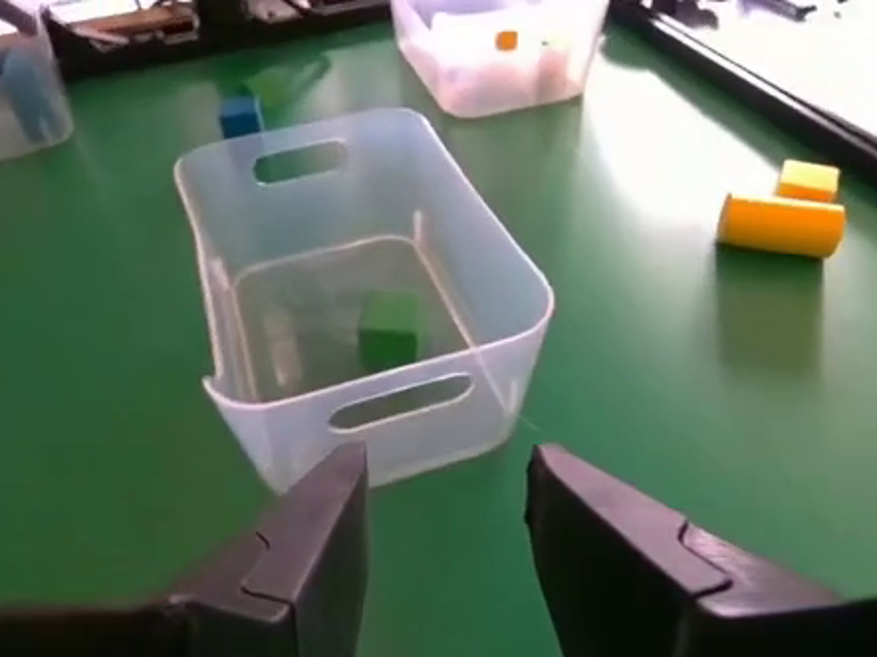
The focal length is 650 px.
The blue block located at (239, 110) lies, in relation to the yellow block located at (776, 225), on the left side of it in the image.
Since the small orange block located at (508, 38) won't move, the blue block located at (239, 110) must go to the right in the image to meet it.
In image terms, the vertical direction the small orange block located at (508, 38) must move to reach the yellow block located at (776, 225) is down.
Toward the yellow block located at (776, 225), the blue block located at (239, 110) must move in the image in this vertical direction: down.
